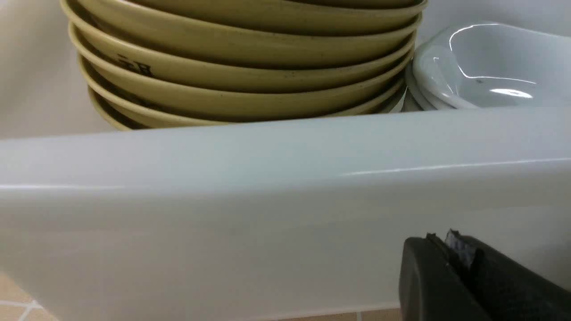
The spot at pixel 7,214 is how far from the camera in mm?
131
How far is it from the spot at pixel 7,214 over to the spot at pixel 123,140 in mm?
43
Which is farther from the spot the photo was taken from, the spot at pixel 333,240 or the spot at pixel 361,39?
spot at pixel 361,39
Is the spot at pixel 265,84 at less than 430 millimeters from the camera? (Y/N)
Y
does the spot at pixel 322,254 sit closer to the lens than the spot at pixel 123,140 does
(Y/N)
N
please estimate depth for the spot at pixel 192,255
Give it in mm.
158
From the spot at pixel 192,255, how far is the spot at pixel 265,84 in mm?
91
